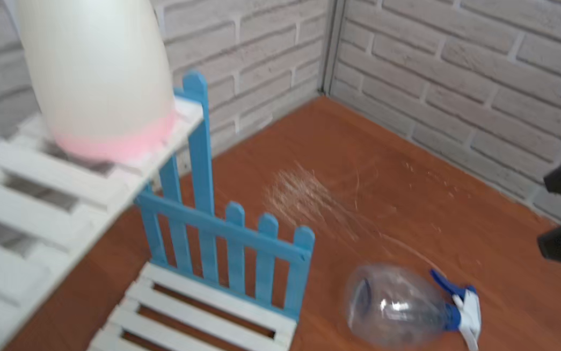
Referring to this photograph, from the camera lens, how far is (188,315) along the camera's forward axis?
46.3 centimetres

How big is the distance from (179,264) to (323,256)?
21.5cm

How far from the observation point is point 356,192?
665mm

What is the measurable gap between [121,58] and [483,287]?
22.20 inches

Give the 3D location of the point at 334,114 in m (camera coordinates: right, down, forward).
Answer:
(0.127, -0.132, 0.847)

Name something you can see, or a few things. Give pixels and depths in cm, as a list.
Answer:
- cream-white container (92, 33): 19.0 cm

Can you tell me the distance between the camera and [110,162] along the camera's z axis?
0.784 ft

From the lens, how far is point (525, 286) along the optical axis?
21.36 inches

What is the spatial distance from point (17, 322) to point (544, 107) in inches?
29.36

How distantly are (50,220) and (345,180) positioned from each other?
1.765ft

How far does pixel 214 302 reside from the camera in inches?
18.80

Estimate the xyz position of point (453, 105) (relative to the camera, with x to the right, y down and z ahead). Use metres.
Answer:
(0.348, -0.131, 0.719)

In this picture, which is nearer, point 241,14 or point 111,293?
point 111,293

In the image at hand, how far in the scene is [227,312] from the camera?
47.3 centimetres

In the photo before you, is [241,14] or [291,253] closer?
[291,253]

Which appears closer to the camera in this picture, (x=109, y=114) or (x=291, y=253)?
(x=109, y=114)

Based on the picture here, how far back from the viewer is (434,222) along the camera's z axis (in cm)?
62.4

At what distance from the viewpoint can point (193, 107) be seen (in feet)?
0.962
